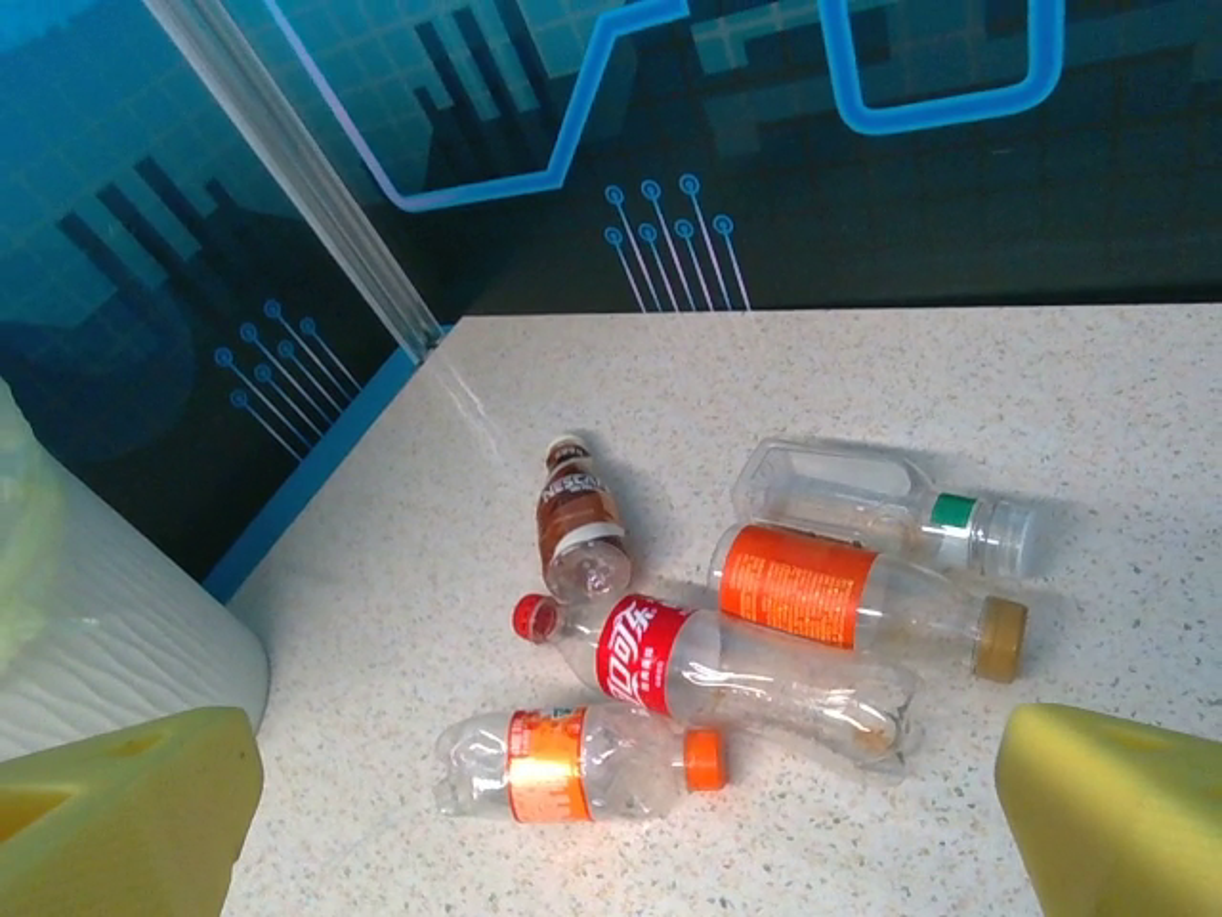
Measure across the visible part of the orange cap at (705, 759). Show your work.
Actual size ≈ 2.8 cm
Edge pixels: (705, 730), (705, 789)
Apparent size = 789 - 730 = 59 px
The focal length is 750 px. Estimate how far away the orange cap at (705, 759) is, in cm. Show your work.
Depth = focal length × actual size / apparent size = 750 × 2.8 / 59 = 35.6 cm
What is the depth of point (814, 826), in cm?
36.3
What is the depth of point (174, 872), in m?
0.08
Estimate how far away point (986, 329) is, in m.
0.54
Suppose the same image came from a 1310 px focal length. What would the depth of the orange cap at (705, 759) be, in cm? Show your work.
Depth = focal length × actual size / apparent size = 1310 × 2.8 / 59 = 62.2 cm
